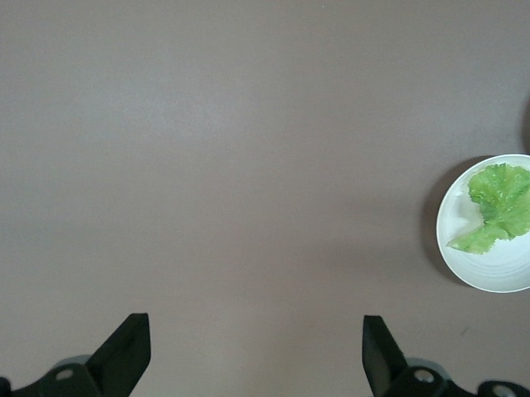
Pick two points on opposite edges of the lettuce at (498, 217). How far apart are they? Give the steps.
Real size ≈ 14.3 cm
Opposite edges: (487, 251), (515, 166)
Size in pixels = √((515 - 487)² + (251 - 166)²) = 89 px
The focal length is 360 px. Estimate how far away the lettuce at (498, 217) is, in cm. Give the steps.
Depth = focal length · real size / size in pixels = 360 · 14.3 / 89 = 57.8 cm
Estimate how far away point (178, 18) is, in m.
0.56
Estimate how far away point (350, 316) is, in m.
0.63
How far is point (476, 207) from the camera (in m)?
0.59
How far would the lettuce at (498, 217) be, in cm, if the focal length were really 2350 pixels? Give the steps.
Depth = focal length · real size / size in pixels = 2350 · 14.3 / 89 = 377.6 cm
